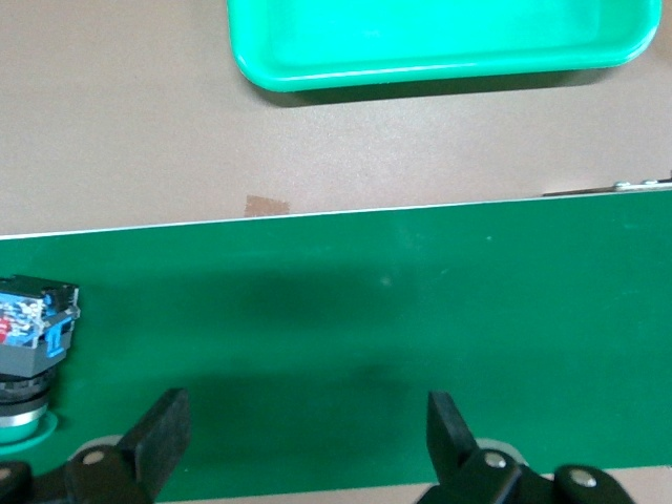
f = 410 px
Still short of the green tray at (x=292, y=44) after the jaws advance 30 cm straight ahead? no
Please give the horizontal and the vertical move that line up the jaws with the green tray at (x=292, y=44). 1.8 cm left; 18.2 cm up
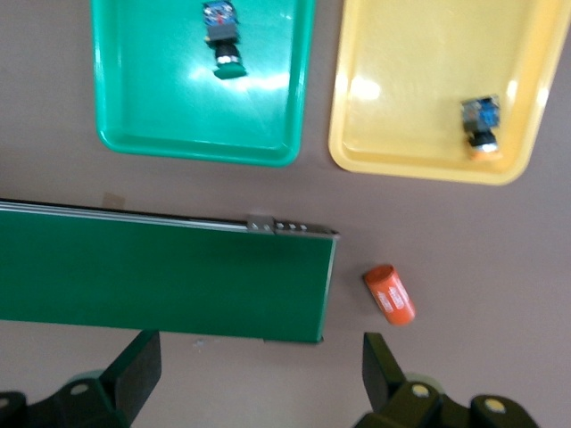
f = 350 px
Still short of the orange cylinder after the jaws advance 20 cm straight ahead? yes
Please give the horizontal and the vertical move that line up the jaws with the yellow tray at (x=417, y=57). 17.7 cm right; 22.7 cm up
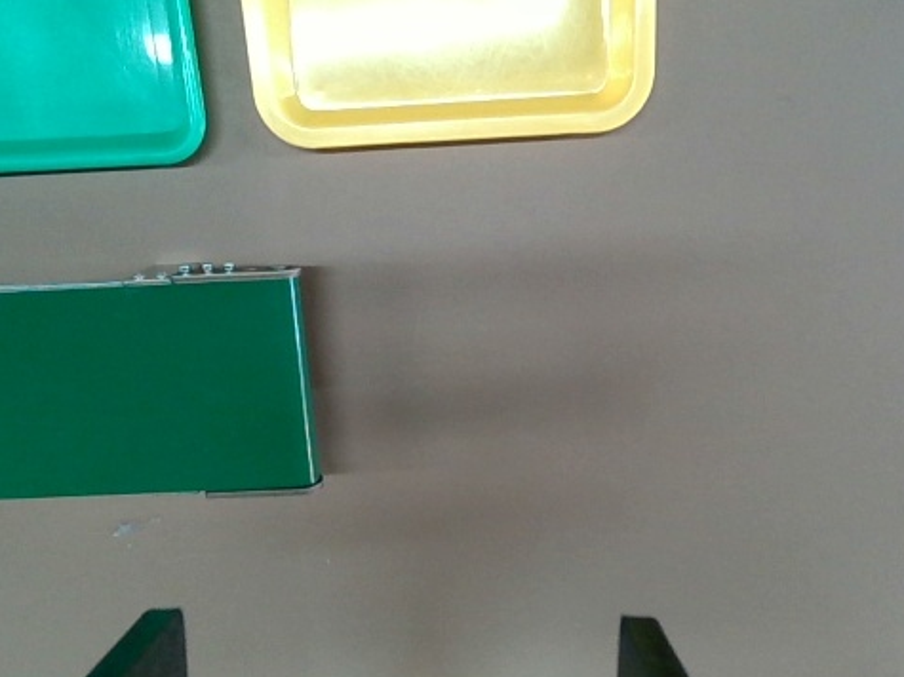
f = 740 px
Still short of the yellow tray at (x=408, y=23) after the jaws advance 70 cm straight ahead? no
Please give the horizontal and the vertical move that line up the jaws with the yellow tray at (x=408, y=23). 1.9 cm left; 25.0 cm up
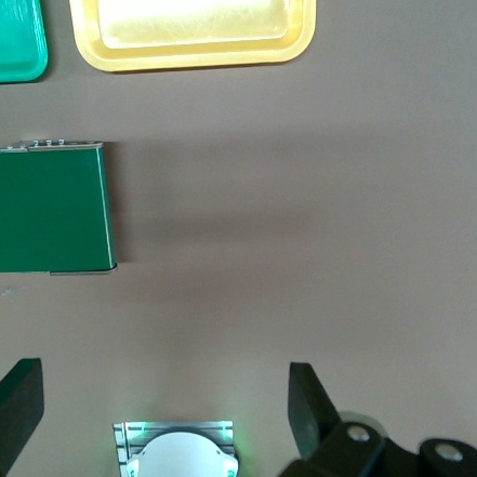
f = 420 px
Still short of the yellow tray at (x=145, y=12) after the jaws advance 15 cm straight ahead? yes
Please give the horizontal and the vertical move that line up the jaws with the yellow tray. 4.5 cm left; 25.8 cm up
